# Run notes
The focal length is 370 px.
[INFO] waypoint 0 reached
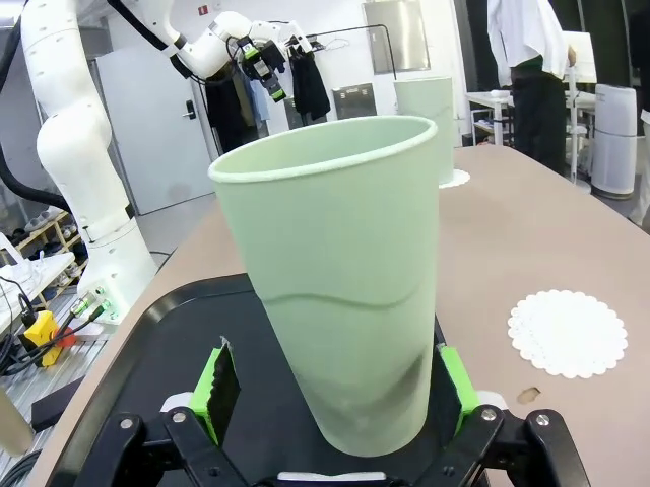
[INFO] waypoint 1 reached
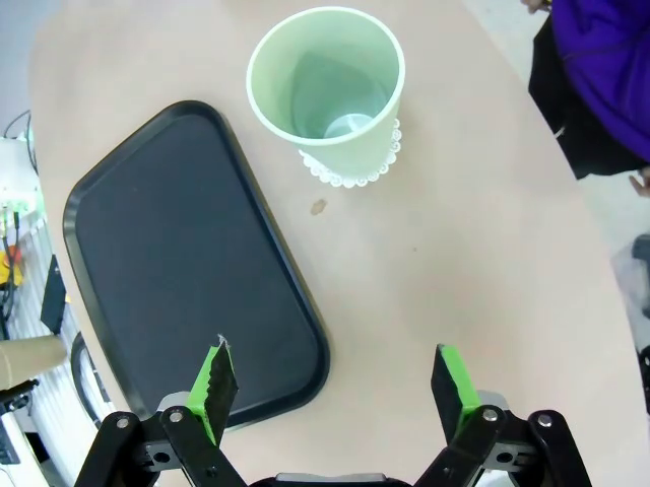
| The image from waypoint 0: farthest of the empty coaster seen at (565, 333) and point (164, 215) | point (164, 215) |
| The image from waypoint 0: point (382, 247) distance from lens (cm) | 11.2 |
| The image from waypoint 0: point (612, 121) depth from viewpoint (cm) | 199.2 |
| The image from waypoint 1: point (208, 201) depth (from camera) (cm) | 35.3 |
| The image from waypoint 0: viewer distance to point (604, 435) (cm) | 14.8 |
